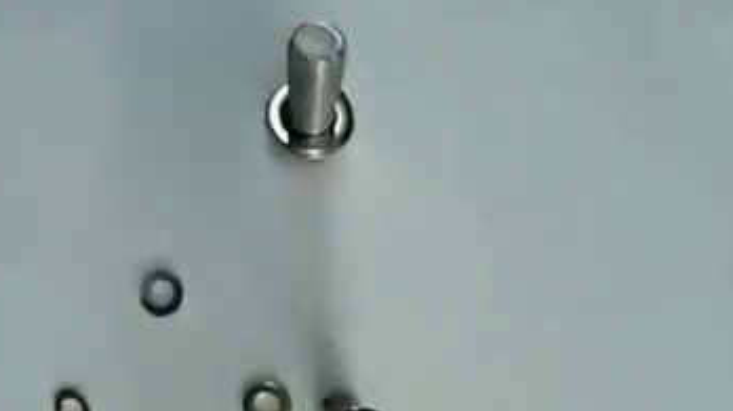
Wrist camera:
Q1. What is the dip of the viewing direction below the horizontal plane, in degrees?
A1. about 70°

